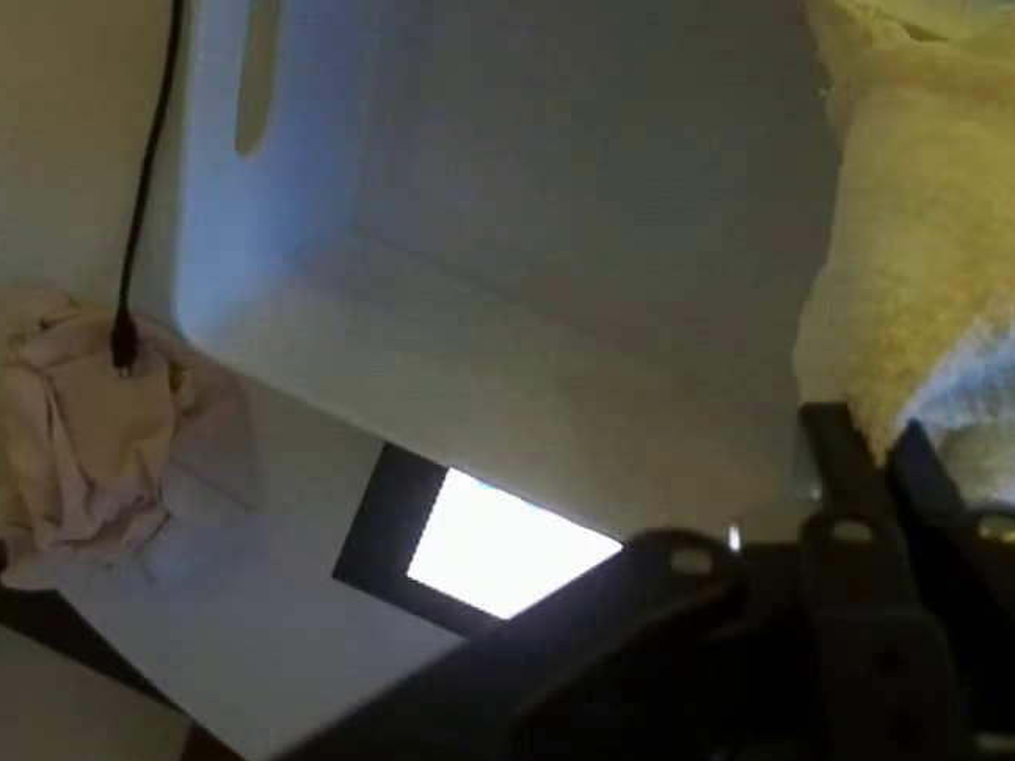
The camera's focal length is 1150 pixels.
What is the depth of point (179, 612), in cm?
97.4
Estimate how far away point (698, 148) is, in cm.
63.9
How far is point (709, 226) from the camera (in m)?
0.658
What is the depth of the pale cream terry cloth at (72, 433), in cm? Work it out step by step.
True size ~ 20.5 cm
Endpoints: (2, 360), (194, 560)
Apparent size = sqrt((194 - 2)**2 + (560 - 360)**2) = 277 px
Depth = focal length * true size / apparent size = 1150 * 20.5 / 277 = 85.1 cm
